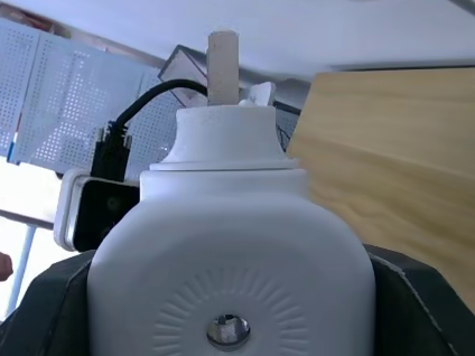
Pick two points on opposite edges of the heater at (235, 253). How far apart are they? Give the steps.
Actual size ≈ 5.2 cm
Opposite edges: (95, 253), (366, 253)
Size in pixels = 366 - 95 = 271 px
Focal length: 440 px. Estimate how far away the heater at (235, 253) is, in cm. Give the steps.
Depth = focal length × actual size / size in pixels = 440 × 5.2 / 271 = 8.4 cm
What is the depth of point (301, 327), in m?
0.08
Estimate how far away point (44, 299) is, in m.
0.07
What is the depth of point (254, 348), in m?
0.08
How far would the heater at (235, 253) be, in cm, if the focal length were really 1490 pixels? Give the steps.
Depth = focal length × actual size / size in pixels = 1490 × 5.2 / 271 = 28.6 cm
